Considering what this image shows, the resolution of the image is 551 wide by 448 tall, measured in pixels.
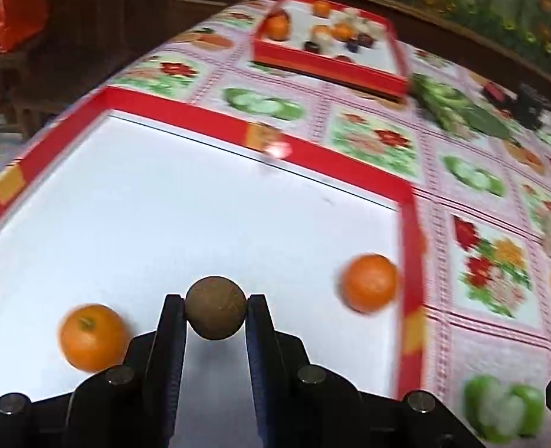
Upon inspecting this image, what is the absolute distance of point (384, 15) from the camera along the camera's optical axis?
1.075 m

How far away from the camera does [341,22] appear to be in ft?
1.732

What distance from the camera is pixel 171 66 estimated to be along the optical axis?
0.361m

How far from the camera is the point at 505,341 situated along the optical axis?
0.725 ft

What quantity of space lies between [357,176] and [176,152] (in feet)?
0.461

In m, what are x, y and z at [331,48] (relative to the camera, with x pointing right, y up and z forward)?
(0.091, 0.255, 0.488)

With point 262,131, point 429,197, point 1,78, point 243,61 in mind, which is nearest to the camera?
point 262,131

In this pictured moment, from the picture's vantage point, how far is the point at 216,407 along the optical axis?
155mm

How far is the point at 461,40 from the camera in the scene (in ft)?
3.533

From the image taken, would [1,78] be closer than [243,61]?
No

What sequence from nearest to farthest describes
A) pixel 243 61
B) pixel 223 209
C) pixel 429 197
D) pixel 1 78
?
pixel 223 209, pixel 429 197, pixel 243 61, pixel 1 78

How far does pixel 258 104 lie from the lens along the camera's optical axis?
1.164 ft

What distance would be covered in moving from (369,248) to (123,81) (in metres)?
0.280

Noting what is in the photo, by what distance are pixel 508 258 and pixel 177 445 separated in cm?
29.8

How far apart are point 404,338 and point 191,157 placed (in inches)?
7.69

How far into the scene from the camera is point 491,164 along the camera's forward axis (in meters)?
0.380

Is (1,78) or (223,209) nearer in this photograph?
(223,209)

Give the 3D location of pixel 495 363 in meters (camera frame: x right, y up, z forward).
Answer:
(0.157, -0.096, 0.208)

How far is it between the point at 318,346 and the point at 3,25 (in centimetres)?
137.6

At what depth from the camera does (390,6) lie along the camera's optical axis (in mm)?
1050

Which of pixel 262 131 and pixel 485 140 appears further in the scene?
pixel 485 140

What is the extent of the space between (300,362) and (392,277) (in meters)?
0.124

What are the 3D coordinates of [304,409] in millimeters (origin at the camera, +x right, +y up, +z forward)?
(8, -43, 77)
